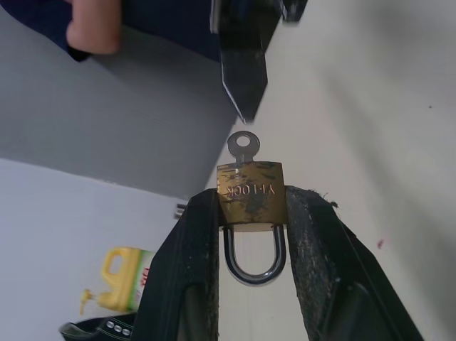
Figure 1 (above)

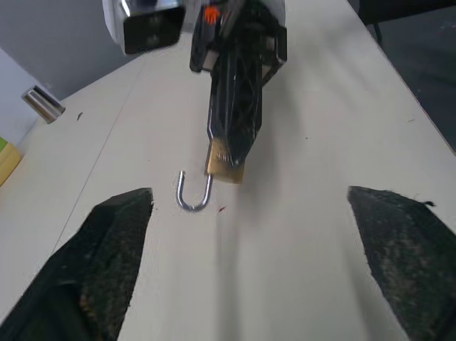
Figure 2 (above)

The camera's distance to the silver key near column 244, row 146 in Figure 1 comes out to 10.9cm.
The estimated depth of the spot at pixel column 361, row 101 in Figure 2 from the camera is 22.5cm.
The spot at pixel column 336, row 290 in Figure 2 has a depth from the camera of 15.0cm.
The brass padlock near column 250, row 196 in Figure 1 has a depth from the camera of 9.2cm.
